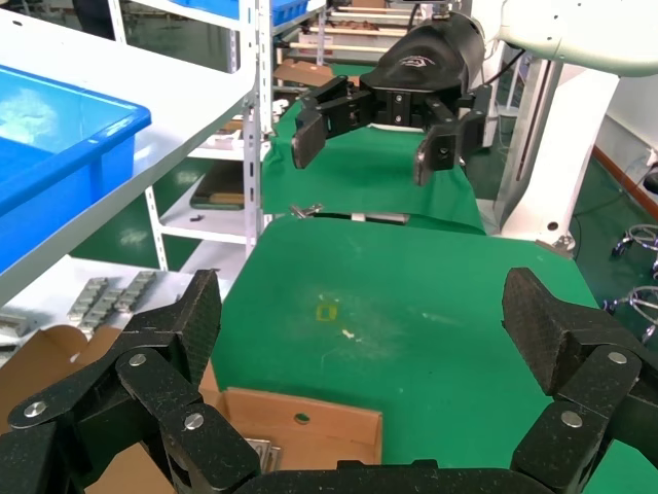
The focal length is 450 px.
So how far away from us is the spot at 70,129 in this picture (meters)? Leave out the unit. Answer: 0.42
What's the depth of the spot at 8,276 in this frame (meters)? Leave out the unit. Answer: 0.30
what depth is the spot at 588,185 at
In meters, please. Leave out the unit. Answer: 3.12
the camera and the spot at 586,261 less than 6 meters apart? Answer: yes
distance from camera to the spot at 301,463 (meters)? Leave out the unit. Answer: 0.48
What's the depth of the spot at 344,200 in this frame (meters)? Leave out the unit. Answer: 1.43
